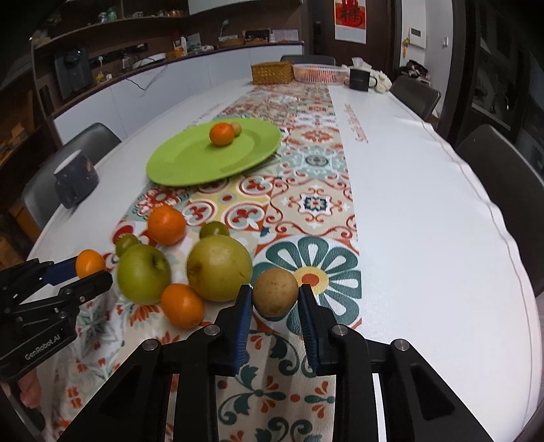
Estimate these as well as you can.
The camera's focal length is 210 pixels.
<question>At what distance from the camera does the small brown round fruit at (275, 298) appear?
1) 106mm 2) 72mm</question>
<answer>1)</answer>
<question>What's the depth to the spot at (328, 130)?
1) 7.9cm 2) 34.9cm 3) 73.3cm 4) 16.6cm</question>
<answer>2)</answer>
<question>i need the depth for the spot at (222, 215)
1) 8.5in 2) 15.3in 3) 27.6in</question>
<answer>1)</answer>
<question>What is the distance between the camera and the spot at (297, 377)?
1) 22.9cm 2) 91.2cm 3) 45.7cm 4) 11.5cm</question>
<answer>4)</answer>
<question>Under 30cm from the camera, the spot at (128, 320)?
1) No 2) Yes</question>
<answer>2)</answer>
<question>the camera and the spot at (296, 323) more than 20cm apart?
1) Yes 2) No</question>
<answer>2)</answer>
